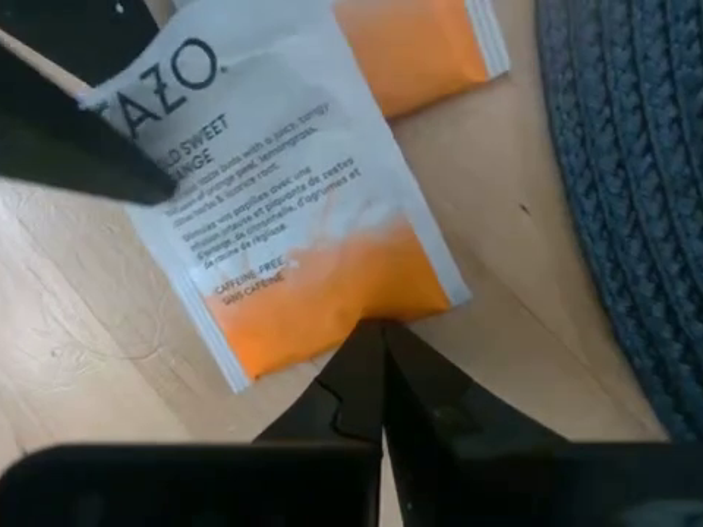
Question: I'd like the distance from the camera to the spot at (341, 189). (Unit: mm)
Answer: around 108 millimetres

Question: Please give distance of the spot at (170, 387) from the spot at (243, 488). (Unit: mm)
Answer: around 111 millimetres

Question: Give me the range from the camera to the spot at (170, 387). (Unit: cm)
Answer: around 13.4 centimetres

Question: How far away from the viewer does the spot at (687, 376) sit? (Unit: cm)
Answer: around 8.8 centimetres

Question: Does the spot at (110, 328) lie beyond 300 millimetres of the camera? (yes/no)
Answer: no

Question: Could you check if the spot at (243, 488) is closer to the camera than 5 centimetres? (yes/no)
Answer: yes

